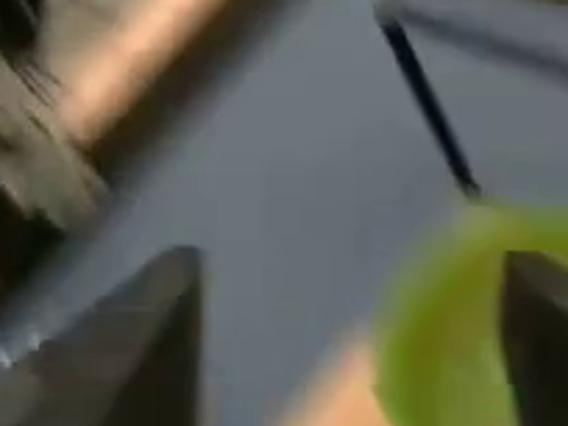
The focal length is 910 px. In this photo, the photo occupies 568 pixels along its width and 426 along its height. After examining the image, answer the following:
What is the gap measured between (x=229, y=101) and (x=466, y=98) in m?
0.212

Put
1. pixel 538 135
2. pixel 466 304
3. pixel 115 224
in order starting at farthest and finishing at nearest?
pixel 115 224, pixel 538 135, pixel 466 304

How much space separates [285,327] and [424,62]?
0.717 ft

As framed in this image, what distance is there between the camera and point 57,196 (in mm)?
746

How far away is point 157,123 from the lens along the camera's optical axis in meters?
0.757

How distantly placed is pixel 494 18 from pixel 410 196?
155 mm

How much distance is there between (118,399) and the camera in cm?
6.9

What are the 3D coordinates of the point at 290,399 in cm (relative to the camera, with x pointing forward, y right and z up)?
(53.1, 0.4, -10.7)

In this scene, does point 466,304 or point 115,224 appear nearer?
point 466,304

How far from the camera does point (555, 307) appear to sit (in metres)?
0.088

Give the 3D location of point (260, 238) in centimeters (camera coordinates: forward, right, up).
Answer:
(62.2, -1.7, -1.6)

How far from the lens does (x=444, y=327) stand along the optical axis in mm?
401

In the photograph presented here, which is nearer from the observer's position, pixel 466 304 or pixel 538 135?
pixel 466 304

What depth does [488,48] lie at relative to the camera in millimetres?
617

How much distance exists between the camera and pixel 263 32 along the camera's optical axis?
766mm

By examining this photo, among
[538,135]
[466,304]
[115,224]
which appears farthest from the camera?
[115,224]

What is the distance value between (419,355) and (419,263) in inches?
5.96

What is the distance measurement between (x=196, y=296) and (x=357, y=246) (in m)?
0.480

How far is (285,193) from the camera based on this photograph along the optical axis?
635 mm

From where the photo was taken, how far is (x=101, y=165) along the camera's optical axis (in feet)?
2.482

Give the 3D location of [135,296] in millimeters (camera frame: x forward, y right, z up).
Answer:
(91, -15, -8)

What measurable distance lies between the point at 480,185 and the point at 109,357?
0.498 meters
